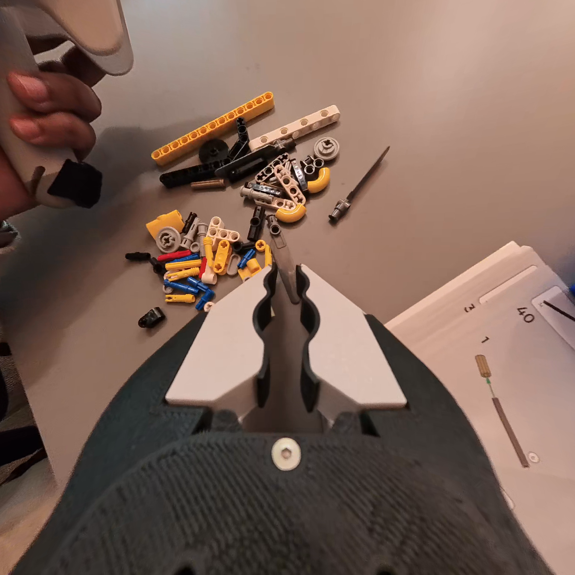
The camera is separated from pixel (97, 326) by 17.0 centimeters.
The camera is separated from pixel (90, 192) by 15.2 centimeters.
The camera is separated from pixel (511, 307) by 14.7 centimeters.
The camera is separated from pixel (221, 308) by 9.7 centimeters.
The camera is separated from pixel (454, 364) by 14.4 centimeters.
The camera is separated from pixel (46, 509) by 19.6 centimeters.
